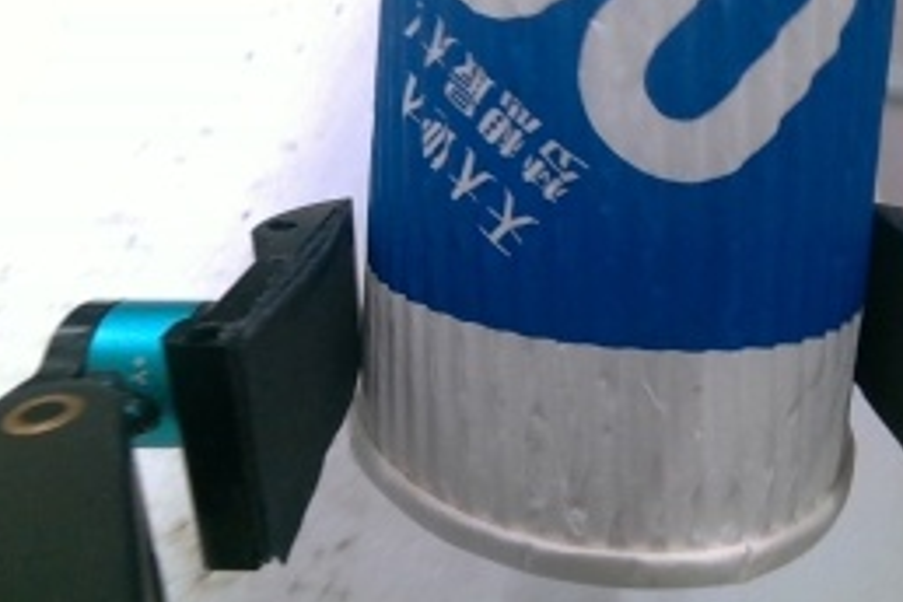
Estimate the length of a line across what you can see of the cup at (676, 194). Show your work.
Real span ≈ 5.5 cm
Endpoints: (372, 171), (871, 210)
Span in the image = sqrt((871 - 372)^2 + (210 - 171)^2) = 501 px
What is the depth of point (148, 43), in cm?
29.9
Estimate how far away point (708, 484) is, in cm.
7.8
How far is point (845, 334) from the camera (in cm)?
8.5
